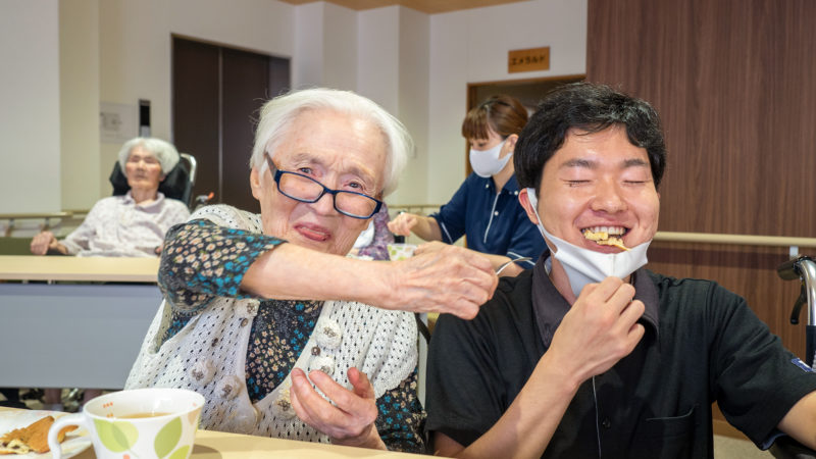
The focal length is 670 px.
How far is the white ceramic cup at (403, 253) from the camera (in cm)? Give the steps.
Edge pixels: (387, 251), (416, 248)
True size ~ 13.2 cm
Size in the image = sqrt((416 - 387)**2 + (251 - 248)**2) = 29 px
Depth = focal length * true size / size in the image = 670 * 13.2 / 29 = 305.0 cm
